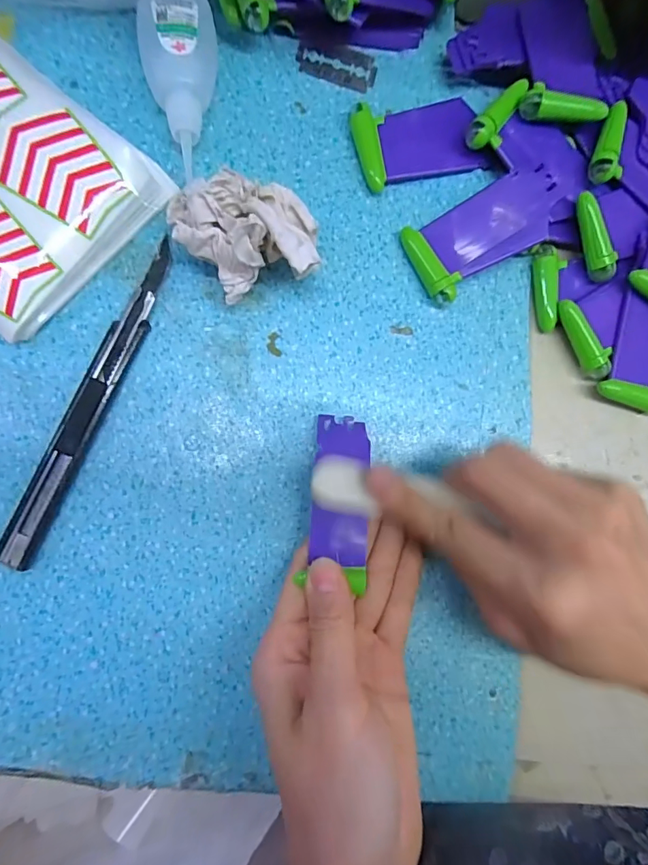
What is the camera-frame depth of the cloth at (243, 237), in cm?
20.2
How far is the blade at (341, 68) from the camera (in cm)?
23.3
